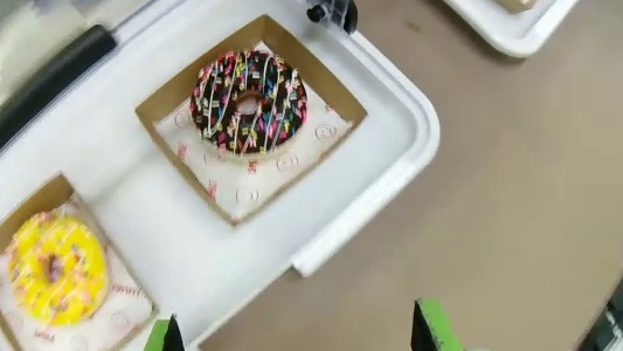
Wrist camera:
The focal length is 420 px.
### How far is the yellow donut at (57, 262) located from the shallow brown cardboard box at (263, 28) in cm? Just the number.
26.0

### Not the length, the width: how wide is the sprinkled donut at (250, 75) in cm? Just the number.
9.0

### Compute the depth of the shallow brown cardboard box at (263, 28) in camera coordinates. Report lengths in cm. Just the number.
35.2

